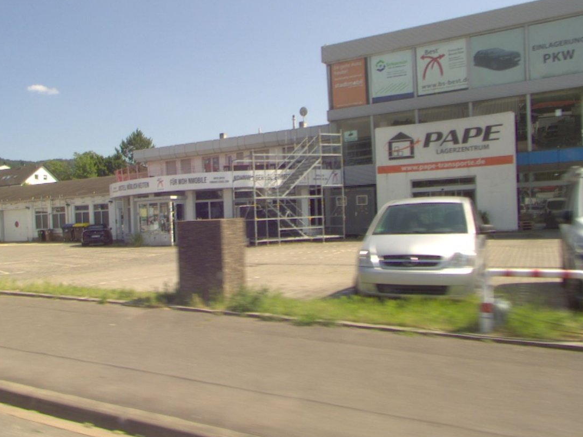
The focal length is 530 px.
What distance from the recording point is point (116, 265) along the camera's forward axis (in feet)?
59.1

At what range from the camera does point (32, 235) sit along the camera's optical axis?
4578 centimetres

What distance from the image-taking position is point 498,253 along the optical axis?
19.1 m

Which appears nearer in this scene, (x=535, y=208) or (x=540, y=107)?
(x=535, y=208)

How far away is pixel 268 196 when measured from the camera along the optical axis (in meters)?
30.0

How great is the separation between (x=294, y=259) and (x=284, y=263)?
1520mm

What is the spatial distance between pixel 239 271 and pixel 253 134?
28786 millimetres

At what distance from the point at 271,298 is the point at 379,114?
2493 cm

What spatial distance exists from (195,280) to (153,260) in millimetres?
12801

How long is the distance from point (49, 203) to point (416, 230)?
140ft

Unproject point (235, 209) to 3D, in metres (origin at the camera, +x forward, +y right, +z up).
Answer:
(27.88, -2.98, 0.43)

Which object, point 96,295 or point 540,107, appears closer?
point 96,295

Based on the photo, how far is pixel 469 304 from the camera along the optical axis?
6.85 m

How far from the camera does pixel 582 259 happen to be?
6887mm

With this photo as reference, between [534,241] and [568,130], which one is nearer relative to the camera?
[534,241]

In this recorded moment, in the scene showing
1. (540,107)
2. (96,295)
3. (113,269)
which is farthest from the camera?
(540,107)

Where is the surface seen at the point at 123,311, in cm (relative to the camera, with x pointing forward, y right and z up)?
(708, -232, -125)

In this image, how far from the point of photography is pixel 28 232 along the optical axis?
152 feet

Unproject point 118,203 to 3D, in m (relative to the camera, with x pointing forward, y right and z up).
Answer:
(38.50, -13.04, 1.06)

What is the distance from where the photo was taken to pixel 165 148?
38.8 metres

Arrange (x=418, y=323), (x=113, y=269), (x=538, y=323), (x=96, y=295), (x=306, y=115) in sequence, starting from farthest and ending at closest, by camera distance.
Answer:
(x=306, y=115), (x=113, y=269), (x=96, y=295), (x=418, y=323), (x=538, y=323)

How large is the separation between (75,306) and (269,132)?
28.7 metres

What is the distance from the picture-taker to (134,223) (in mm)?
32180
